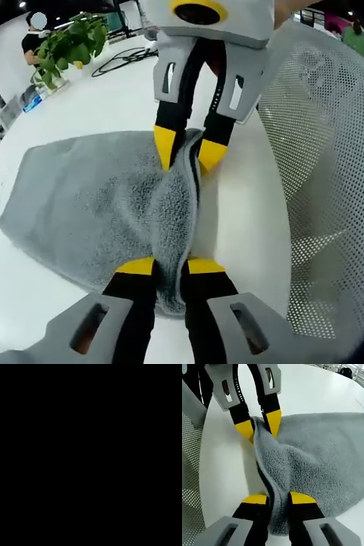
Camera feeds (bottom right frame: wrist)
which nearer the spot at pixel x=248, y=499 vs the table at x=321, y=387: The spot at pixel x=248, y=499
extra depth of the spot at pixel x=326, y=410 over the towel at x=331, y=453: 0.087 m
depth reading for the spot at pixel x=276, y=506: 0.096 m
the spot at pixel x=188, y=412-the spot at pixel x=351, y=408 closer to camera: The spot at pixel x=188, y=412
